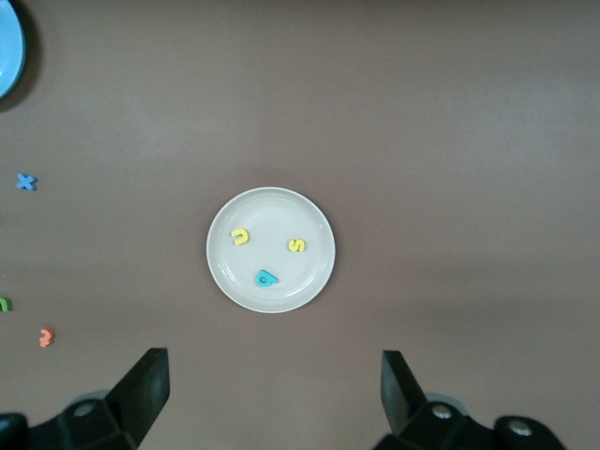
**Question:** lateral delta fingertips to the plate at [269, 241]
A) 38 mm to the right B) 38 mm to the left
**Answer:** B

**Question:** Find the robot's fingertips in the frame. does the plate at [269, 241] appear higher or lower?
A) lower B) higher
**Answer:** B

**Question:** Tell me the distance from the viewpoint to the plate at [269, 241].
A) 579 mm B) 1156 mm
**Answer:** A

